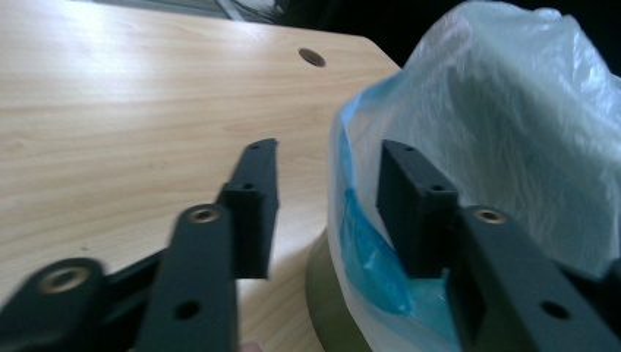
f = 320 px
<question>Range to the spot at pixel (292, 188) (inches)? Return JSON.</question>
<answer>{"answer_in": 12.0}</answer>
<question>How far apart are the spot at pixel (88, 87) and the tabletop located at (134, 110) in real space, point to point (inches)? Return JSON.</question>
<answer>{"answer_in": 1.7}</answer>
<question>Say the depth of the tabletop located at (134, 110). Measure in inches. Return JSON.</question>
<answer>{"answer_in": 11.0}</answer>
<question>What's the depth to the spot at pixel (54, 151) (inches)? Return JSON.</question>
<answer>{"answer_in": 8.8}</answer>
<question>For the spot at pixel (205, 44) and the spot at pixel (87, 90), whose distance to the camera is larger? Return JSON.</question>
<answer>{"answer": "spot at pixel (205, 44)"}</answer>
<question>Determine whether the spot at pixel (88, 87) is positioned farther from the camera than the spot at pixel (292, 13). Return JSON.</question>
<answer>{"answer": false}</answer>
<question>Give me the depth of the spot at pixel (202, 56). Measure in inches. Return JSON.</question>
<answer>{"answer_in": 14.9}</answer>
